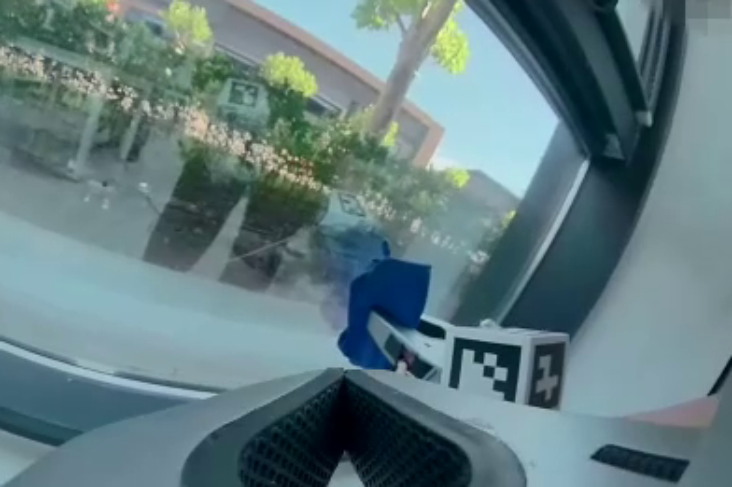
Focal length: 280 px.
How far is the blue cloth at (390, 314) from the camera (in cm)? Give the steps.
Physical span ≈ 8.0 cm
Opposite edges: (348, 302), (418, 323)
Apparent span = sqrt((418 - 348)^2 + (323 - 302)^2) = 73 px
Depth = focal length * physical span / apparent span = 280 * 8.0 / 73 = 30.7 cm
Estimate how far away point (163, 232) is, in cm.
28.3
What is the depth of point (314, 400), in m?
0.085
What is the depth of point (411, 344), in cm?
24.6
